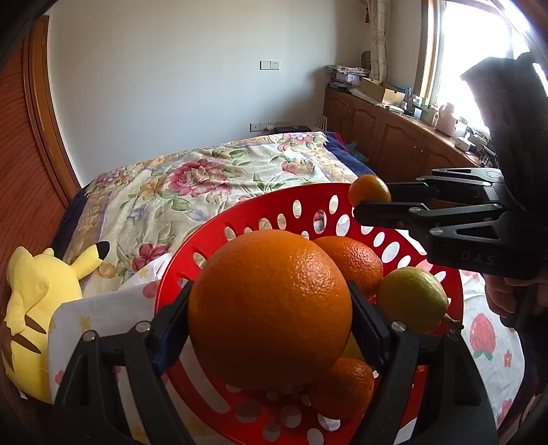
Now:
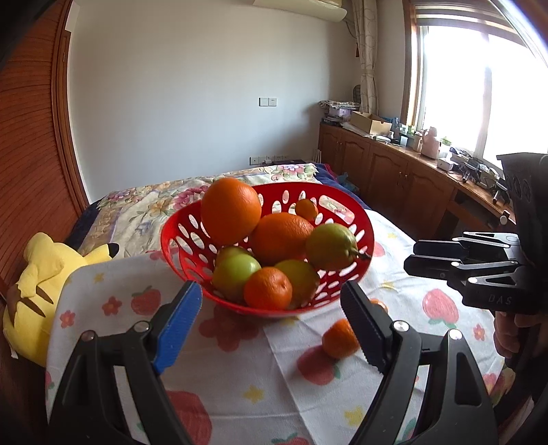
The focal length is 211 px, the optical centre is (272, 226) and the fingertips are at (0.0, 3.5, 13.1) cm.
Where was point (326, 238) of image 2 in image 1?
[417, 299]
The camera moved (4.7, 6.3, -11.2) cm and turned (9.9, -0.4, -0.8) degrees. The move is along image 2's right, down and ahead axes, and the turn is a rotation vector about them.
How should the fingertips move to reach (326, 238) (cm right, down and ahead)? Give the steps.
Match in image 1: (417, 299)
Lens distortion: too large to triangulate
Depth by eye: about 21.9 cm
Right of the camera: about 5.8 cm
Down from the camera: about 1.2 cm
Offset = (right, down, depth) - fingertips = (5.8, 1.2, 21.9) - (0.0, 3.5, 13.1) = (5.8, -2.3, 8.8) cm
Between the fingers? no
